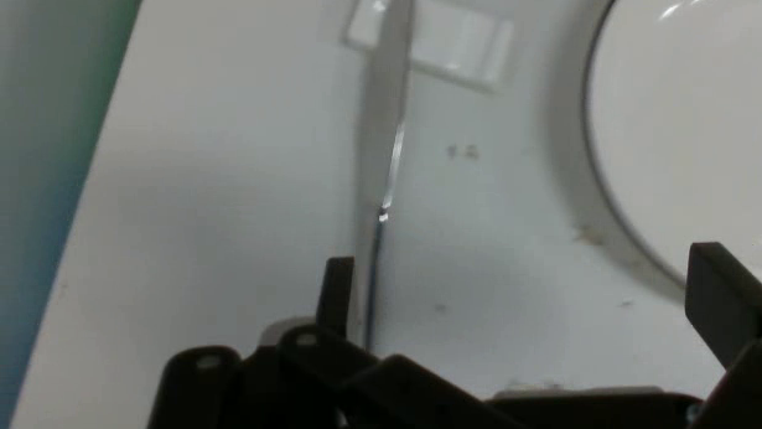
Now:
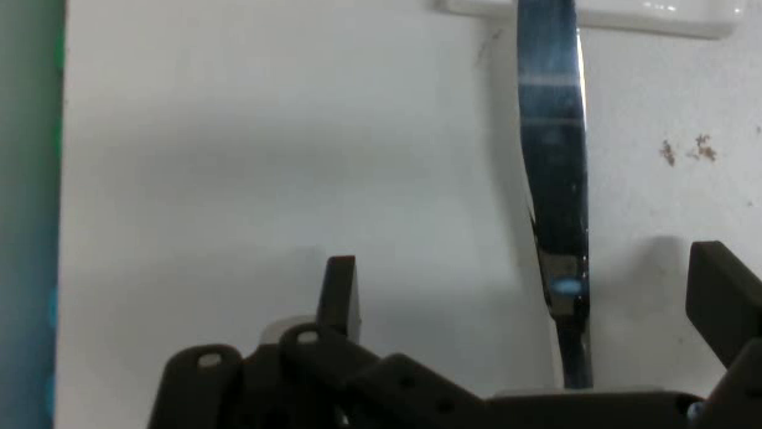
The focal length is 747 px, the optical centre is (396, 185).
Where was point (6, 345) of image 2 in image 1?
[52, 184]
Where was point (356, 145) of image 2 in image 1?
[280, 111]
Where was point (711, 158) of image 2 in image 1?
[474, 158]
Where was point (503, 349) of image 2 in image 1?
[334, 245]
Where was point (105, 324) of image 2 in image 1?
[112, 182]
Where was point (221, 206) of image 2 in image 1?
[195, 129]
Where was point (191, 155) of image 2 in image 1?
[186, 97]
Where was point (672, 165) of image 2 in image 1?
[451, 159]
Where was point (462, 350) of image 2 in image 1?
[311, 241]
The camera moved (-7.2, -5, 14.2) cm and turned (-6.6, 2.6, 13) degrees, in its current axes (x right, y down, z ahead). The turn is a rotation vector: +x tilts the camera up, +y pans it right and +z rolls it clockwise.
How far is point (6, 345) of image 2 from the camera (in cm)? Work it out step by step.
Same point in image 1: (52, 184)
Lens distortion: small
With the camera's turn undone = (52, 184) rotated by (6.6, -2.6, -13) degrees = (9, 181)
Disparity in y = 181 - 345 = -164 px
Pixels from centre = 181 - 185 = -4 px
Depth = (focal length × move down - pixels from centre × move ahead) / disparity = (747 × (-5) - (-4) × 14.2) / (-164) = (-3735 - (-56.8)) / (-164) = -3678.2 / (-164) = 22.4 cm
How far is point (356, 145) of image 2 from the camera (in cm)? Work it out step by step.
Same point in image 1: (280, 111)
Lens distortion: small
With the camera's turn undone = (280, 111) rotated by (6.6, -2.6, -13) degrees = (219, 55)
Disparity in x = 219 - 356 = -137 px
Pixels from centre = 219 - 396 = -177 px
Depth = (focal length × move right - pixels from centre × move ahead) / disparity = (747 × (-7.2) - (-177) × 14.2) / (-137) = (-5378.4 - (-2513.4)) / (-137) = -2865 / (-137) = 20.9 cm
